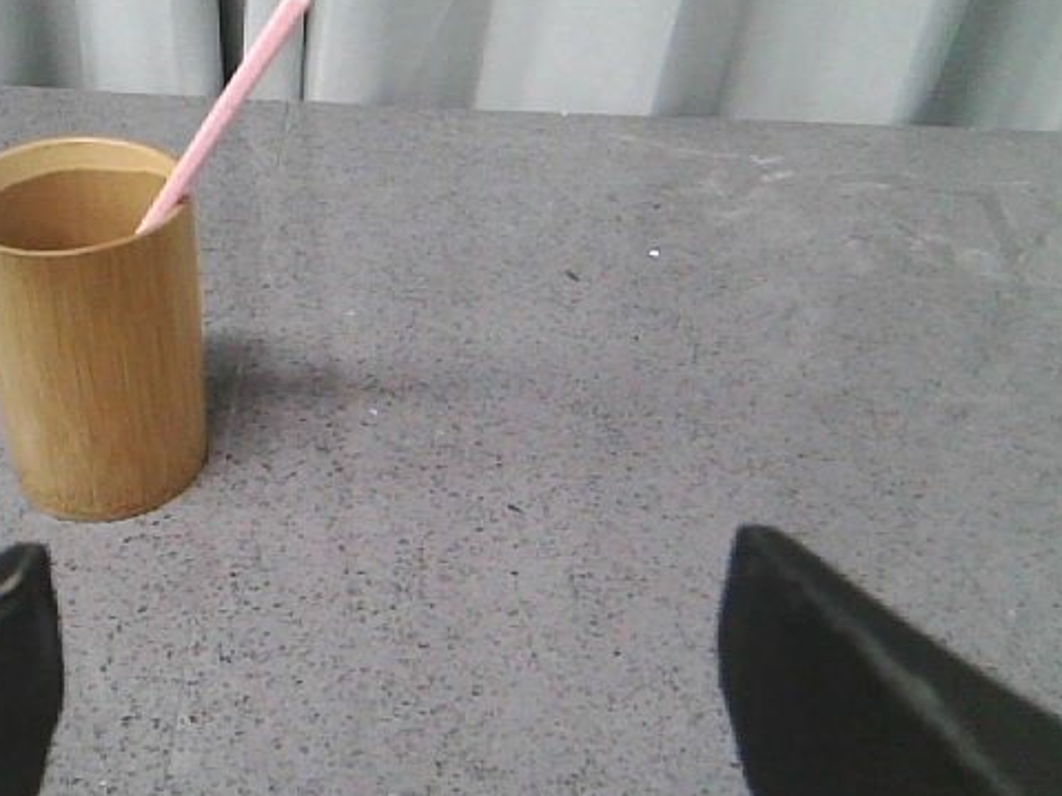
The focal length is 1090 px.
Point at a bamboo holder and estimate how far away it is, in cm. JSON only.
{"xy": [87, 309], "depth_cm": 36.2}
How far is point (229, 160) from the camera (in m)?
0.659
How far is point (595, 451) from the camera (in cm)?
47.4
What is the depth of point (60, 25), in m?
0.735
